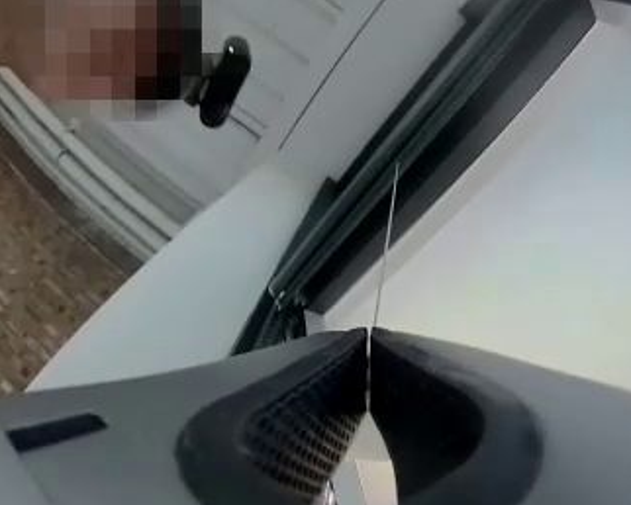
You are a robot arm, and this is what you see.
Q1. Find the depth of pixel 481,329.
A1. Estimated at 0.35 m.

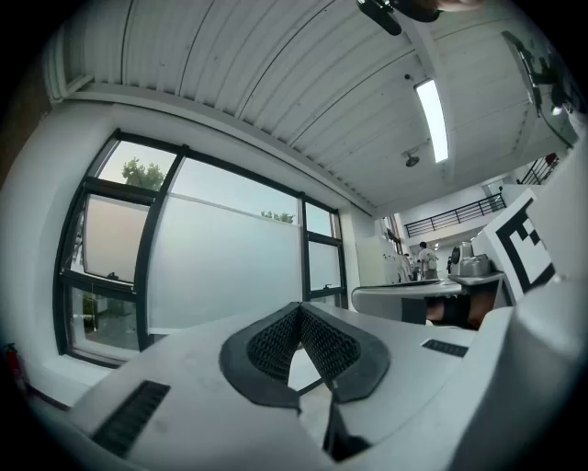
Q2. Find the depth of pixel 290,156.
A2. Estimated at 1.58 m.

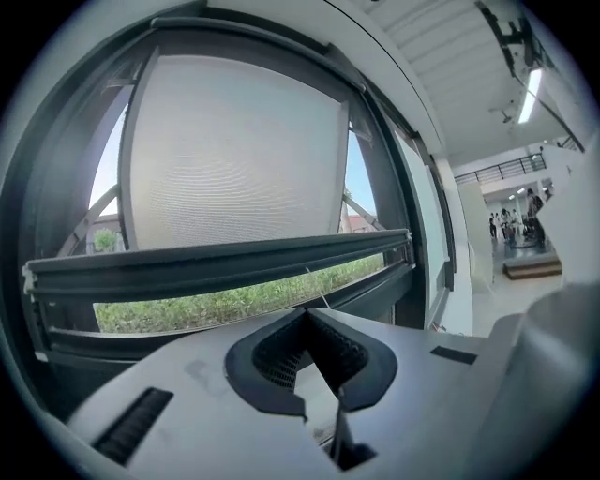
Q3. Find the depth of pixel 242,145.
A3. Estimated at 0.38 m.

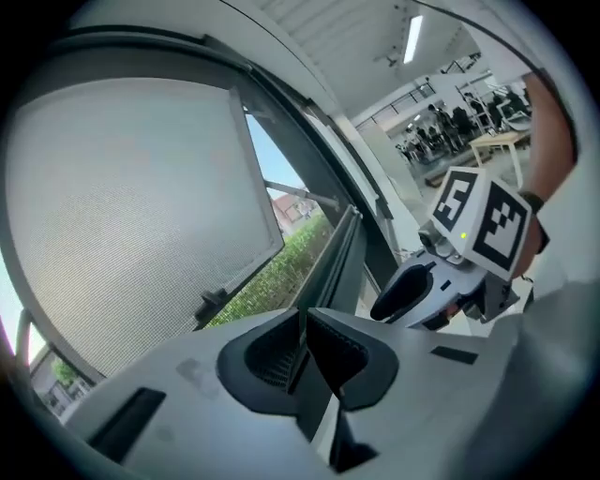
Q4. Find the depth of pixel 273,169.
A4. Estimated at 0.53 m.

